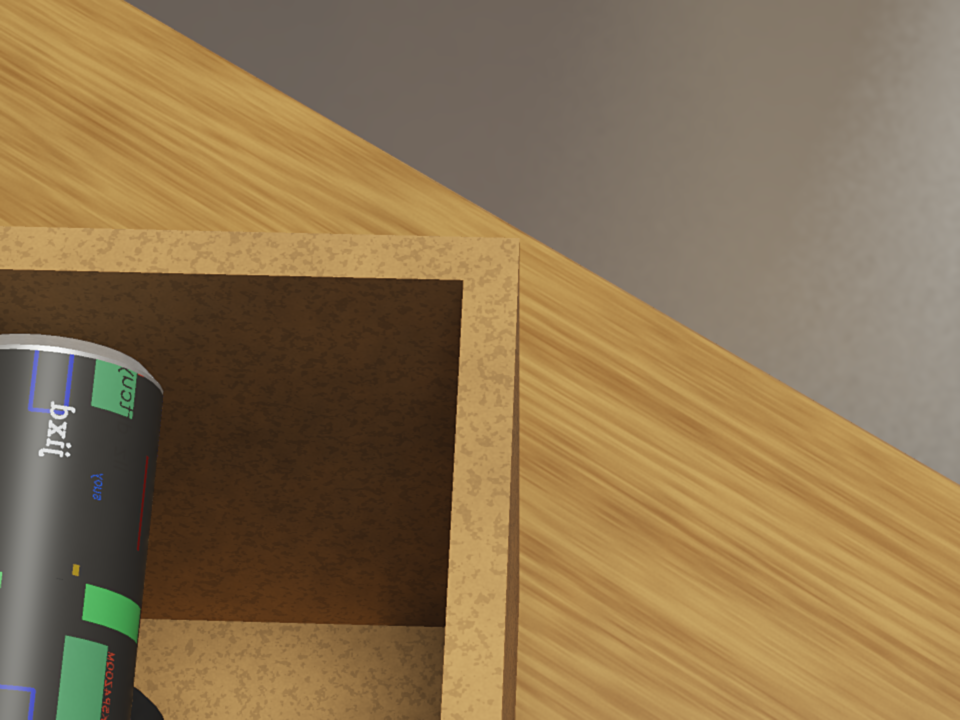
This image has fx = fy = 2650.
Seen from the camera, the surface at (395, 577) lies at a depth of seventy-three centimetres.
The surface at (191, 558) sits seventy-three centimetres from the camera.
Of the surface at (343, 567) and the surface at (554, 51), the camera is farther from the surface at (554, 51).
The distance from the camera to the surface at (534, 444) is seventy-nine centimetres.
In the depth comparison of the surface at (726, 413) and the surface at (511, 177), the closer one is the surface at (726, 413).
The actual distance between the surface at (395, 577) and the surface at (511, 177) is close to ninety-six centimetres.
